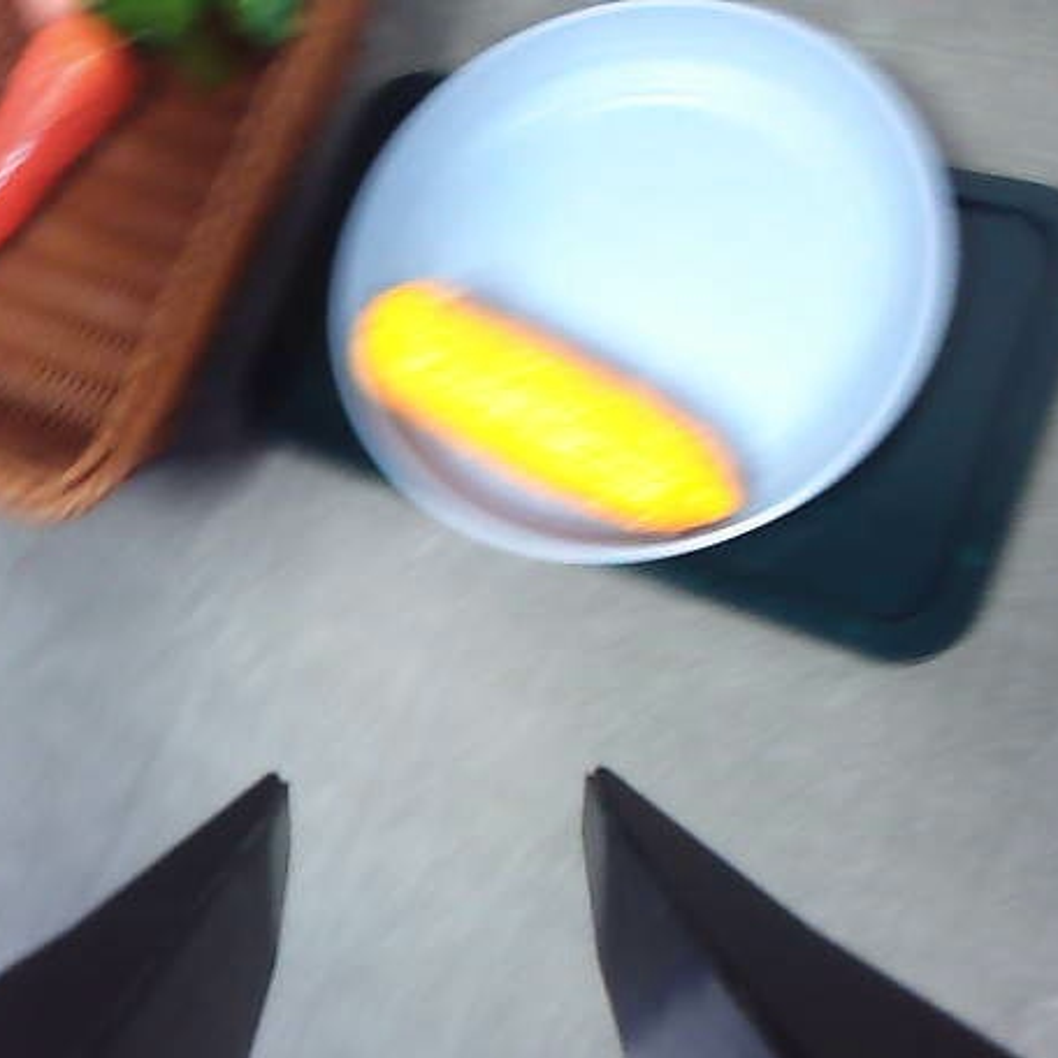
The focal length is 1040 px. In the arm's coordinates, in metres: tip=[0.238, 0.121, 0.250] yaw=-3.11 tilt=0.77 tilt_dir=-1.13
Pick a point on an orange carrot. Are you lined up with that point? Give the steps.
Orange carrot: at (10, 151)
Where the gripper would land if lowered straight down: (688, 867)
Error right in the image ≈ -0.243 m
Error up in the image ≈ 0.276 m
Image right, in the arm's axes = (cos(yaw), sin(yaw)) = (cos(-3.11), sin(-3.11)) = (-1.000, -0.032)
Image up, in the arm's axes = (-sin(yaw), cos(yaw)) = (0.032, -1.000)
Move = error right · image right + error up · image up = -0.243 · (-1.000, -0.032) + 0.276 · (0.032, -1.000) = (0.252, -0.268) m
Target = tip + move = (0.238, 0.121) + (0.252, -0.268) = (0.490, -0.147) m
Distance to move = √(0.252² + (-0.268)²) = 0.368 m
Lined up (within 0.02 m)? 0.368 ≥ 0.02, so no
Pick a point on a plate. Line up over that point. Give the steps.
Plate: at (694, 189)
Where the gripper would land if lowered straight down: (688, 867)
Error right in the image ≈ 0.019 m
Error up in the image ≈ 0.232 m
Image right, in the arm's axes = (cos(yaw), sin(yaw)) = (cos(-3.11), sin(-3.11)) = (-1.000, -0.032)
Image up, in the arm's axes = (-sin(yaw), cos(yaw)) = (0.032, -1.000)
Move = error right · image right + error up · image up = 0.019 · (-1.000, -0.032) + 0.232 · (0.032, -1.000) = (-0.012, -0.233) m
Target = tip + move = (0.238, 0.121) + (-0.012, -0.233) = (0.226, -0.112) m
Distance to move = √((-0.012)² + (-0.233)²) = 0.233 m
Already lined up (within 0.02 m)? 0.233 ≥ 0.02, so no
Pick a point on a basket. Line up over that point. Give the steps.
Basket: at (24, 325)
Where the gripper would land if lowered straight down: (688, 867)
Error right in the image ≈ -0.256 m
Error up in the image ≈ 0.217 m
Image right, in the arm's axes = (cos(yaw), sin(yaw)) = (cos(-3.11), sin(-3.11)) = (-1.000, -0.032)
Image up, in the arm's axes = (-sin(yaw), cos(yaw)) = (0.032, -1.000)
Move = error right · image right + error up · image up = -0.256 · (-1.000, -0.032) + 0.217 · (0.032, -1.000) = (0.263, -0.209) m
Target = tip + move = (0.238, 0.121) + (0.263, -0.209) = (0.501, -0.088) m
Distance to move = √(0.263² + (-0.209)²) = 0.336 m
Already lined up (within 0.02 m)? 0.336 ≥ 0.02, so no
